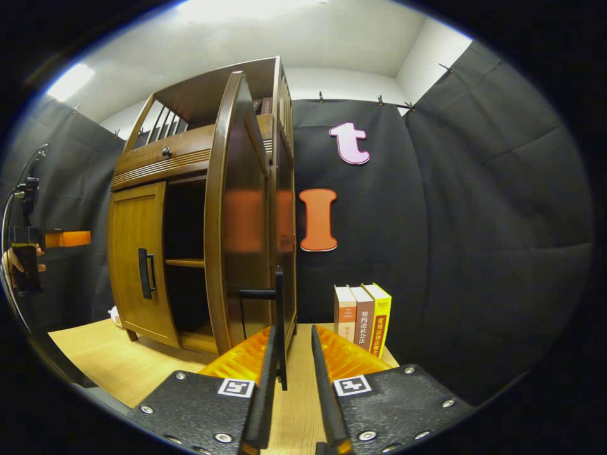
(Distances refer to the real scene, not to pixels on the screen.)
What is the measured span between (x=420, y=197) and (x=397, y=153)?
0.294 m

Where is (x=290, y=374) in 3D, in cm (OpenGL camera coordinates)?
(-2.9, -48.9, -44.5)

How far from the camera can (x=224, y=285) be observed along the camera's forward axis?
113 mm

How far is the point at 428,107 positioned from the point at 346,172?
73.5 cm

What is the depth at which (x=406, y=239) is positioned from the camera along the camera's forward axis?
89.2 cm

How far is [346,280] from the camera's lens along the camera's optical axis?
0.909m

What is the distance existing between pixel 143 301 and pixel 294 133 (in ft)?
3.561

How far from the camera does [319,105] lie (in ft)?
3.336

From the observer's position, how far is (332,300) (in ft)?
2.981

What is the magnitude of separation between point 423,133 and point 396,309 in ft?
3.595

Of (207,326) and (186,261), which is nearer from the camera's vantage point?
(186,261)

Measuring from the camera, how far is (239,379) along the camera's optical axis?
0.065m

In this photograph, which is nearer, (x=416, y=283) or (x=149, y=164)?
(x=149, y=164)

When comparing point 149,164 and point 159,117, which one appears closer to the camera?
point 149,164

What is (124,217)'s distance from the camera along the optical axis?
436mm

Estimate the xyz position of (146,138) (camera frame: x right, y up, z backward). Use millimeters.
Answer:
(-1108, 740, -986)

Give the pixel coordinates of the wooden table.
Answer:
(105, 359)

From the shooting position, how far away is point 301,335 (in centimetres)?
73.7
